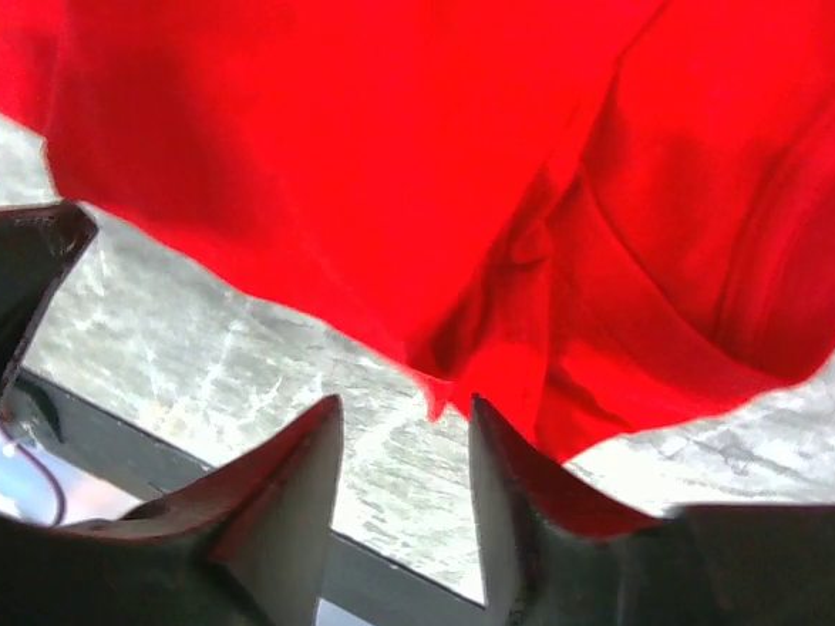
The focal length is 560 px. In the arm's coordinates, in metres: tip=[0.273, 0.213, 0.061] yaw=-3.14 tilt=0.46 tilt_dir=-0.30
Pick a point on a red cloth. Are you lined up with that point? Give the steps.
Red cloth: pixel (588, 212)
Spot straight below the gripper: (427, 372)
Offset right in the image ≈ 0.031 m
Offset up in the image ≈ 0.044 m
Image right, in the arm's axes = (cos(yaw), sin(yaw)) = (cos(-3.14), sin(-3.14)) = (-1.000, -0.002)
Image up, in the arm's axes = (-sin(yaw), cos(yaw)) = (0.002, -1.000)
Move = offset right · image right + offset up · image up = 0.031 · (-1.000, -0.002) + 0.044 · (0.002, -1.000) = (-0.031, -0.044) m
Goal = tip + move = (0.273, 0.213) + (-0.031, -0.044) = (0.242, 0.169) m
Distance to move = √((-0.031)² + (-0.044)²) = 0.054 m
Lined up (within 0.02 m)? 0.054 ≥ 0.02, so no
